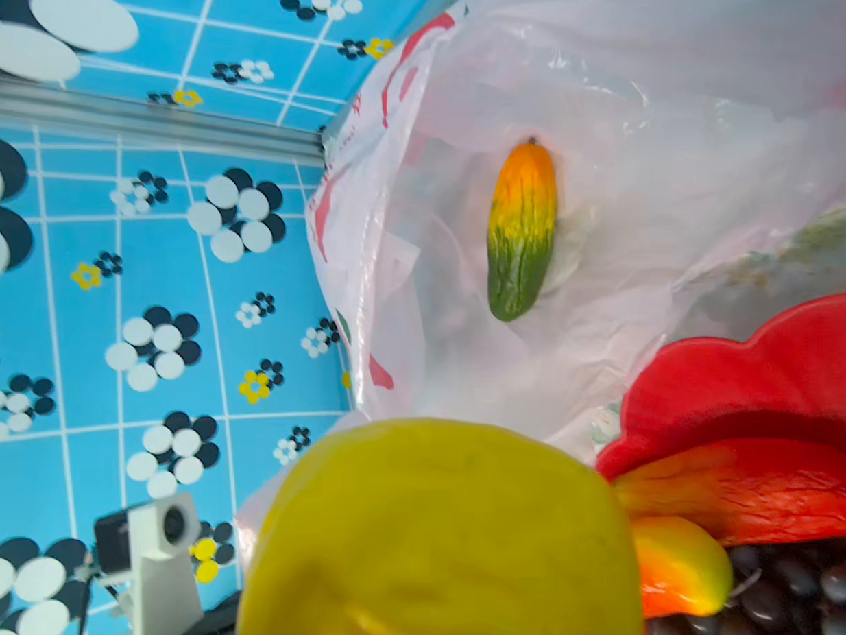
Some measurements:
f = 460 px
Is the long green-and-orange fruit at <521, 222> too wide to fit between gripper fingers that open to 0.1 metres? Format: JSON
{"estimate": false}
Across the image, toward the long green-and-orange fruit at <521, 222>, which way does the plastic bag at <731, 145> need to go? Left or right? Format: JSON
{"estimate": "left"}
